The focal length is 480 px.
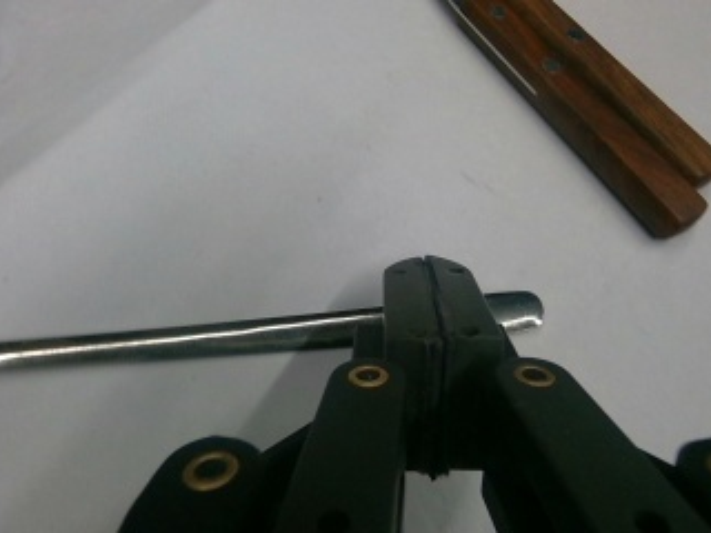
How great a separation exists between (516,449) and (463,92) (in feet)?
0.390

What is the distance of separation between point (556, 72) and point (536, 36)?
16mm

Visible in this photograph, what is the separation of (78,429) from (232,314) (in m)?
0.036

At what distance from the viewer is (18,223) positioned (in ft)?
0.373

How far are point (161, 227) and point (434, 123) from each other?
3.20 inches

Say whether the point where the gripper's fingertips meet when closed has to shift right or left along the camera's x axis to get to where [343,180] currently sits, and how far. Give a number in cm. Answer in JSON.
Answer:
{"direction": "left", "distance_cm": 1.9}

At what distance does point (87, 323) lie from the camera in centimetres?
10.5

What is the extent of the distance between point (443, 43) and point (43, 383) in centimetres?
14.6

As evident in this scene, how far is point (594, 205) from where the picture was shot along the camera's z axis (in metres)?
0.135

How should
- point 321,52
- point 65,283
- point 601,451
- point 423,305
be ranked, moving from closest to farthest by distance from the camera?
point 601,451
point 423,305
point 65,283
point 321,52

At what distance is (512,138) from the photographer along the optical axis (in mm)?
143

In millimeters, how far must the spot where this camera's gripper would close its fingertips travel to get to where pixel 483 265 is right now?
21

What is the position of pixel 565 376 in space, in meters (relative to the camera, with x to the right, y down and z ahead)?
(0.030, 0.016, 0.067)

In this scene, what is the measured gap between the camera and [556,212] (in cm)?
13.3

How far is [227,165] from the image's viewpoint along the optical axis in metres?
0.127

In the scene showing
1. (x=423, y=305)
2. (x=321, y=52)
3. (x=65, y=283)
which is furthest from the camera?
(x=321, y=52)

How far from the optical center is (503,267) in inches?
4.83

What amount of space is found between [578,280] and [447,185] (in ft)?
0.142

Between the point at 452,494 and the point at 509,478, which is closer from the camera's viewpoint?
the point at 509,478

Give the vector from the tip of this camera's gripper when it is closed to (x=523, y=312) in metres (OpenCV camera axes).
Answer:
(0.026, 0.004, 0.004)

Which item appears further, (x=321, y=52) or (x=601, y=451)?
(x=321, y=52)

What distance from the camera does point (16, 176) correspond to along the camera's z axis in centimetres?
11.9

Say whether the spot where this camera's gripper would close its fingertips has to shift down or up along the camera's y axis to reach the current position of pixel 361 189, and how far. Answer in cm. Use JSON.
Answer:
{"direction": "up", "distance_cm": 2.8}

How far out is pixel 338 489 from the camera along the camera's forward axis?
5.0 cm

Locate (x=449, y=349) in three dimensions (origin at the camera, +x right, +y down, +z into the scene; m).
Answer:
(0.014, 0.013, 0.073)

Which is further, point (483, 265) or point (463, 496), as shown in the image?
point (483, 265)

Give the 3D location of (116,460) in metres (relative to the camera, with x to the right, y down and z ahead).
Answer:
(-0.045, 0.037, 0.094)
